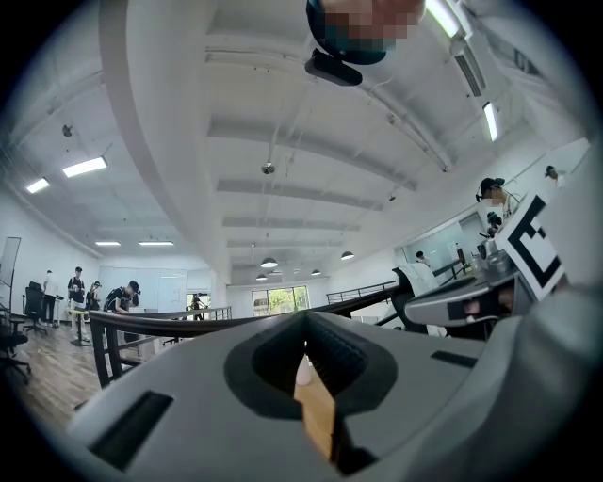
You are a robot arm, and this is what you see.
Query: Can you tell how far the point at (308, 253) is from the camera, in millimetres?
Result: 6250 mm
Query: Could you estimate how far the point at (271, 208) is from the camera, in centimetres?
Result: 390.1 cm
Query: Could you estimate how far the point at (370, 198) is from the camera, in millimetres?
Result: 4127 mm
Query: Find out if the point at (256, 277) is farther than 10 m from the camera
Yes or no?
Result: no
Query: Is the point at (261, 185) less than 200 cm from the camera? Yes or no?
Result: no
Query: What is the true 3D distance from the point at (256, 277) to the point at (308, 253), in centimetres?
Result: 241.7 cm
